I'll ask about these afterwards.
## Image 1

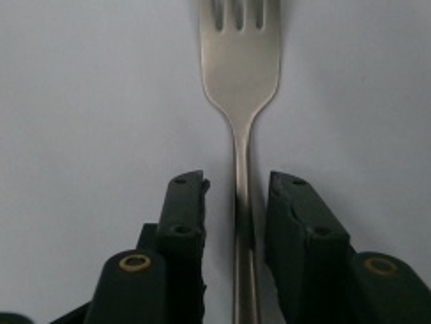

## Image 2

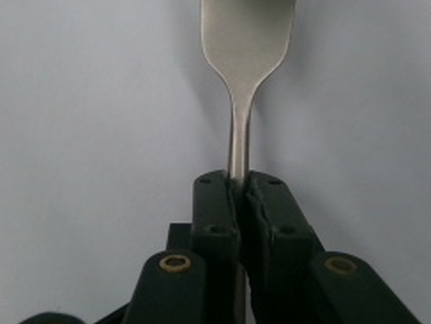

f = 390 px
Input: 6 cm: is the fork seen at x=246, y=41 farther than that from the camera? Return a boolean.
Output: True
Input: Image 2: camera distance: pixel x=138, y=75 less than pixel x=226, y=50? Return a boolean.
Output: False
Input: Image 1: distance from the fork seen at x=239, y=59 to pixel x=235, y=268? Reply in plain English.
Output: That's roughly 6.1 cm.
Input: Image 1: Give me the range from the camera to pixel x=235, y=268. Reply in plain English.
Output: About 9.7 cm.
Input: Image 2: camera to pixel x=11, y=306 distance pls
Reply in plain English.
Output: I'd say 13.6 cm.
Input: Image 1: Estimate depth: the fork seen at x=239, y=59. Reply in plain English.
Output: Estimated at 11.7 cm.
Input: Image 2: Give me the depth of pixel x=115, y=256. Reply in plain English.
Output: Estimated at 13.5 cm.
